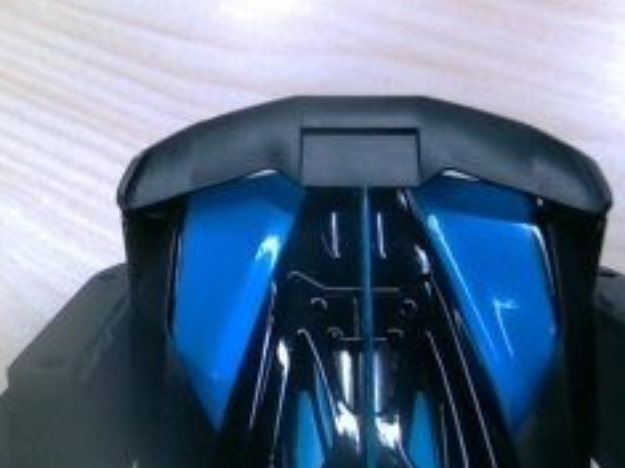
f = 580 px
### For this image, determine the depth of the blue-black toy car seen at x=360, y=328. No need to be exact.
~3 inches

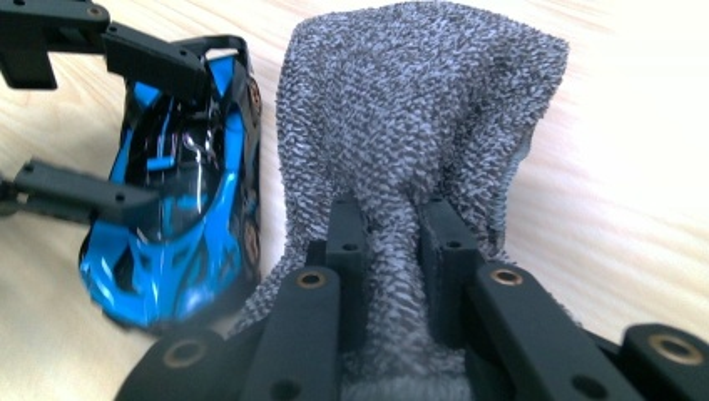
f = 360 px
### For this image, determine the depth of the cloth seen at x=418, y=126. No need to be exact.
~3 inches

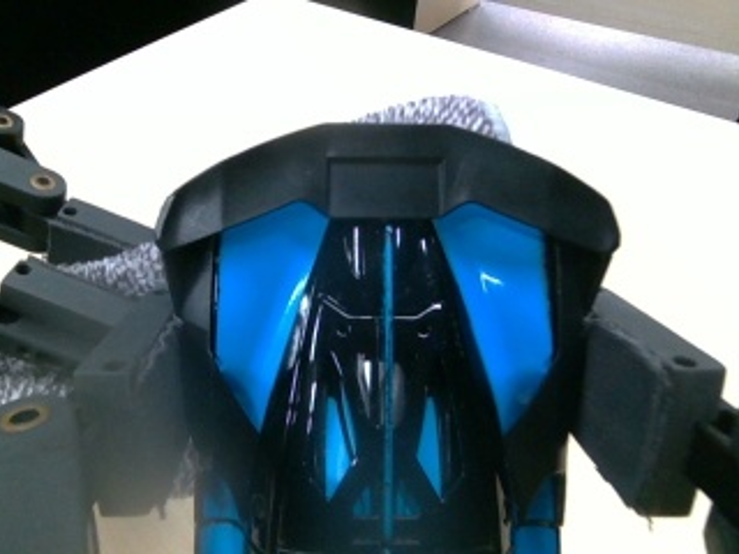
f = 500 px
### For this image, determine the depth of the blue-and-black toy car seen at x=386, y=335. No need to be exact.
~3 inches

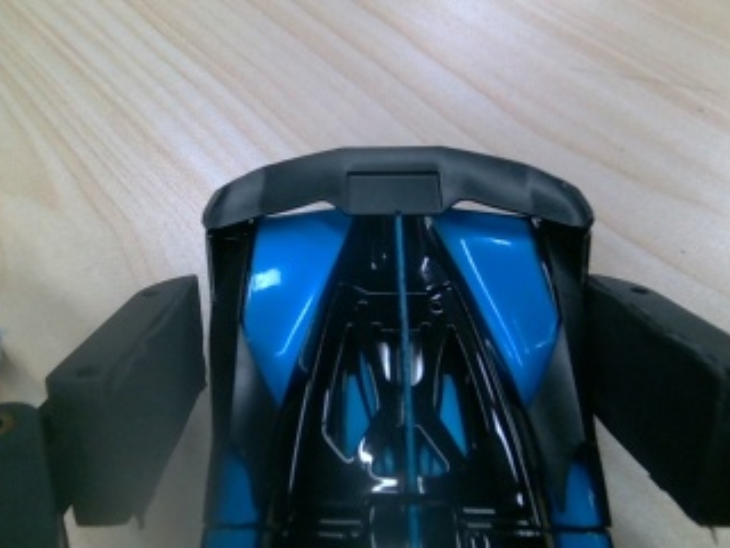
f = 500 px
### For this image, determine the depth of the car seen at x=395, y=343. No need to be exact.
~3 inches

